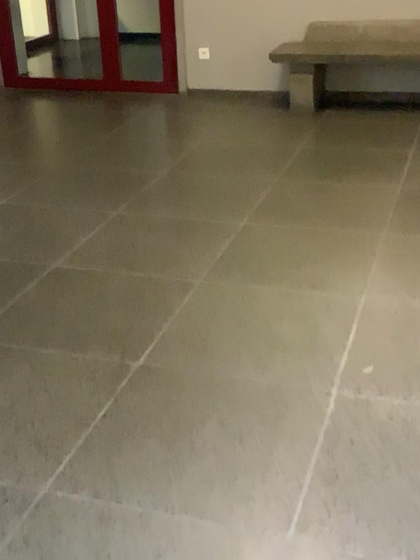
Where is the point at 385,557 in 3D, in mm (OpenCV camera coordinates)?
(423, 664, 2024)

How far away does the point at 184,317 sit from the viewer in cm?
317

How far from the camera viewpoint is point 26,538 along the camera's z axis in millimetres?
2140

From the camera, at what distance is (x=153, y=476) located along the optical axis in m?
2.34

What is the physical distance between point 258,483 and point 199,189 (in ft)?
7.91

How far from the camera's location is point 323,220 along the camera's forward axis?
13.1 ft

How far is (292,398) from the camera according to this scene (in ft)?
8.69

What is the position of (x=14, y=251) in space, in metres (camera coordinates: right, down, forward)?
(-0.91, -0.13, 3.78)

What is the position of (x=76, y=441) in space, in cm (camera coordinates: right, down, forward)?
(-40, 48, 249)

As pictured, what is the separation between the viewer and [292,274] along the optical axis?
345 centimetres

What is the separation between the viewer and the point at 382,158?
482cm

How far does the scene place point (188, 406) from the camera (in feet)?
8.65

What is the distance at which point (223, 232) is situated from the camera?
390 centimetres

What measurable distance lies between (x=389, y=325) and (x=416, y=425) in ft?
2.04
